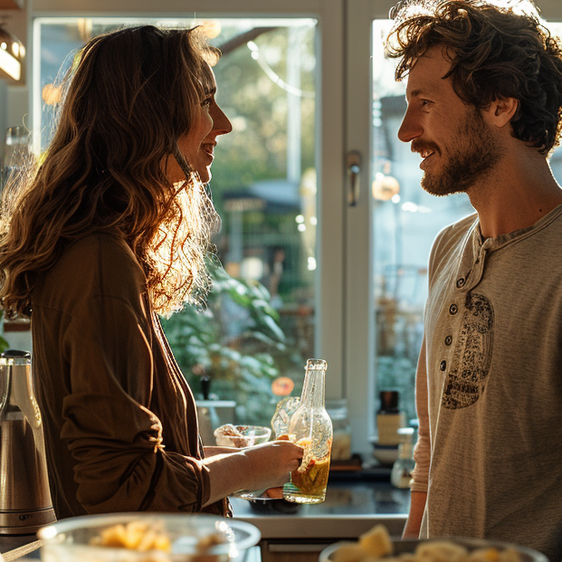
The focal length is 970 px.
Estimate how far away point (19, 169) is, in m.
2.547
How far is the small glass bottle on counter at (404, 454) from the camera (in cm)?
244.1
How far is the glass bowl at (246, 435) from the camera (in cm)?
173.5
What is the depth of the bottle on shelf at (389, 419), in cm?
264.3
